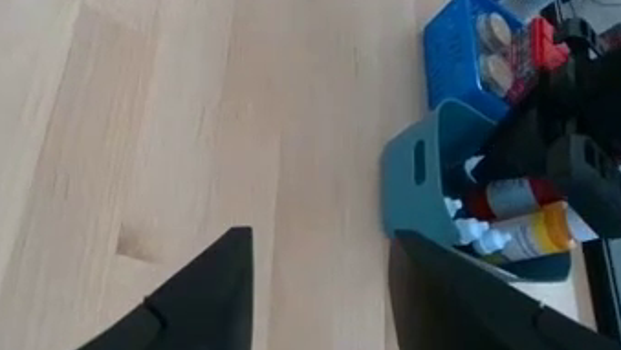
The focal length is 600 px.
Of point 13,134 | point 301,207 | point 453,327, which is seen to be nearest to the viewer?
point 453,327

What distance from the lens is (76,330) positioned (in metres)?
0.261

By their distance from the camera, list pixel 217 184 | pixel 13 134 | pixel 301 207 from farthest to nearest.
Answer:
pixel 301 207
pixel 217 184
pixel 13 134

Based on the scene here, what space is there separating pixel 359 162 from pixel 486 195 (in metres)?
0.118

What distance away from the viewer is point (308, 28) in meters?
0.437

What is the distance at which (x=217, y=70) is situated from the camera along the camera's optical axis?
364mm

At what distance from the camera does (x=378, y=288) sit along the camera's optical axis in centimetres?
39.9

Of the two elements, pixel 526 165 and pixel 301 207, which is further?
pixel 526 165

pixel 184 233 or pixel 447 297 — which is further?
pixel 184 233

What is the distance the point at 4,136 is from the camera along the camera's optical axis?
26.5 cm

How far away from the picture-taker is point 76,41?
305 mm

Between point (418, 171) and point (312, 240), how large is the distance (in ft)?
0.285

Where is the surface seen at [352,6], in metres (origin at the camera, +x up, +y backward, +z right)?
(0.137, -0.483, 0.033)

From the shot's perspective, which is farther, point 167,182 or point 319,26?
point 319,26

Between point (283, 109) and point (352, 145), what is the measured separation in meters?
0.064

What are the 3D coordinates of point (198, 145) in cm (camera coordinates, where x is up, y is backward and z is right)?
(1.7, -33.8, -6.5)

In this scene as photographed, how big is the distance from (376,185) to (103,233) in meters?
0.209

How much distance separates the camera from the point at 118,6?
12.96 inches

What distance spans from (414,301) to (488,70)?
0.419 metres

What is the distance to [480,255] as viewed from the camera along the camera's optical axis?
455 mm

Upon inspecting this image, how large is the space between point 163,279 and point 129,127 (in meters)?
0.082

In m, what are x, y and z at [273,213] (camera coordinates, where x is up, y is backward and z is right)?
(-0.023, -0.359, -0.023)

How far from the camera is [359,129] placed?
1.438ft
